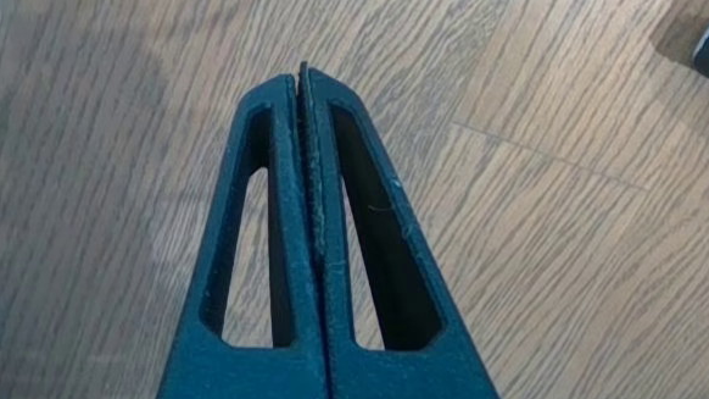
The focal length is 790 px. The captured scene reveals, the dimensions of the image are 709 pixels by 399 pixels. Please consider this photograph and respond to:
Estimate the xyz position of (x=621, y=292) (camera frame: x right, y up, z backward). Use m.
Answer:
(0.158, -0.055, -0.508)

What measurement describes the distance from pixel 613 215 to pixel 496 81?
112 mm

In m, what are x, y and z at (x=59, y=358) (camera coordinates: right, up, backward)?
(-0.190, -0.102, -0.489)

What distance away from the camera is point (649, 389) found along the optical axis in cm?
54.5

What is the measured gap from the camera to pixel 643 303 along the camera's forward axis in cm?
51.4

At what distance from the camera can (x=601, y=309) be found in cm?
51.2

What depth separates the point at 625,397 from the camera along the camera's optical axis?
544mm

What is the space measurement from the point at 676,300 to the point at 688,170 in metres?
0.087

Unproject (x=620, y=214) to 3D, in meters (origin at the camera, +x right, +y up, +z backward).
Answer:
(0.151, -0.007, -0.484)

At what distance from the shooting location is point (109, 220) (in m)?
0.452

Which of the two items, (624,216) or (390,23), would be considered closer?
(390,23)

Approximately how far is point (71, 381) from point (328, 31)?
0.919 ft

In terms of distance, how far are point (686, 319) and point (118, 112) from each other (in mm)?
368

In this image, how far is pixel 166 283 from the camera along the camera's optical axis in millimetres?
475

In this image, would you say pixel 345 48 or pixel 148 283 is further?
pixel 148 283

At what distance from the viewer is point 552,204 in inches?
18.74

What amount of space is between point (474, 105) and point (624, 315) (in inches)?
6.75

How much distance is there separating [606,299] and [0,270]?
14.57 inches

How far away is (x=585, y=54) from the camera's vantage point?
0.438 metres

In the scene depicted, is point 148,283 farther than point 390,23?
Yes

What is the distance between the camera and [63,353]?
0.488m
